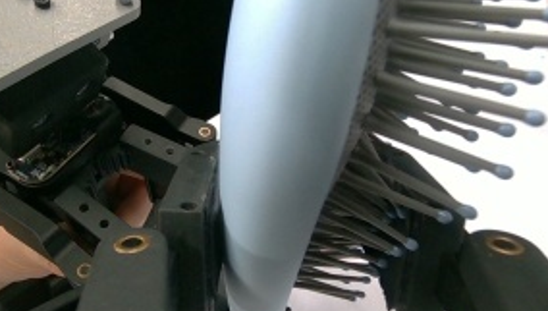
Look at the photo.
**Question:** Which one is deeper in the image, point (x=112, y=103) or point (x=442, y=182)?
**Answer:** point (x=442, y=182)

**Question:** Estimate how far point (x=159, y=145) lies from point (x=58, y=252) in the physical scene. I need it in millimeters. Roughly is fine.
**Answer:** 52 mm

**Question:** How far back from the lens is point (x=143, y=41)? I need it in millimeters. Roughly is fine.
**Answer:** 1075 mm

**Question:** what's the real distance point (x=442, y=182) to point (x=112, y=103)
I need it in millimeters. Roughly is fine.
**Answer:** 208 mm

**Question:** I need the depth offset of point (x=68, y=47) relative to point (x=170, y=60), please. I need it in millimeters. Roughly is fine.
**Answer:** -1012 mm

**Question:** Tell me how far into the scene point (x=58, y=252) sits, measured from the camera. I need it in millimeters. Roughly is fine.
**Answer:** 131 mm

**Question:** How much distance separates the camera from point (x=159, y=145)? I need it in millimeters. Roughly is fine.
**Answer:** 162 mm

